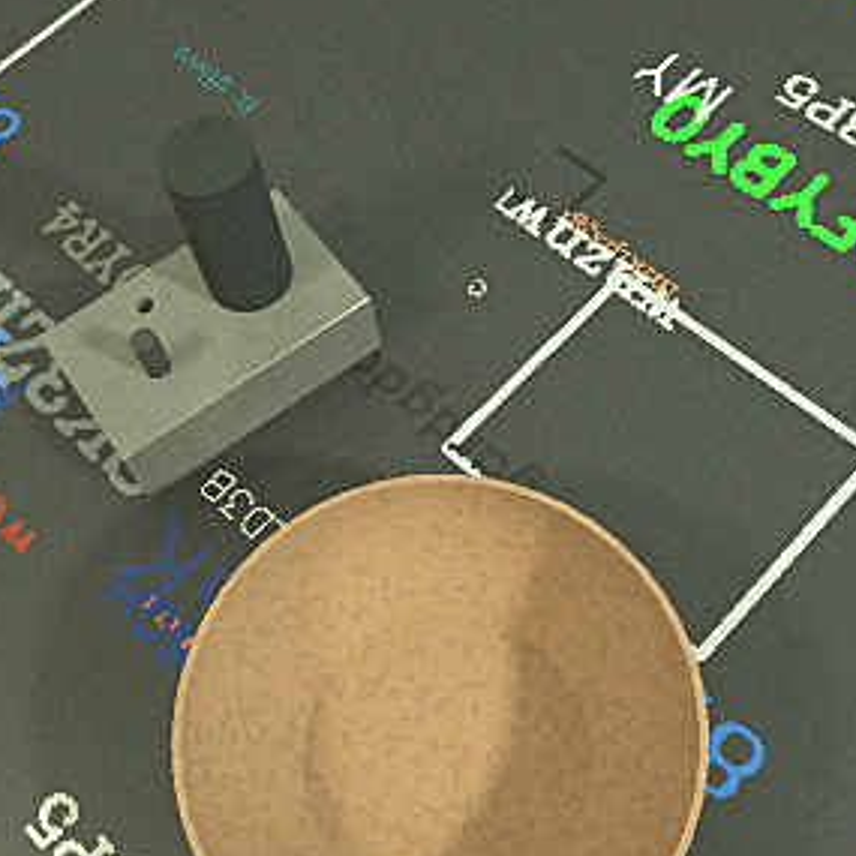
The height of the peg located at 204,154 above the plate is 5.4 centimetres.
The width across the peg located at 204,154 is 2.5 centimetres.
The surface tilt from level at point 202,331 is 0 degrees.
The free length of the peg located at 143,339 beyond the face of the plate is 1.5 centimetres.
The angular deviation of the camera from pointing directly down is 27 degrees.
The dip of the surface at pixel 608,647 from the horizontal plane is 50 degrees.
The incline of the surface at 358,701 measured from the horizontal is 0 degrees.
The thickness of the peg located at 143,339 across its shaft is 0.8 centimetres.
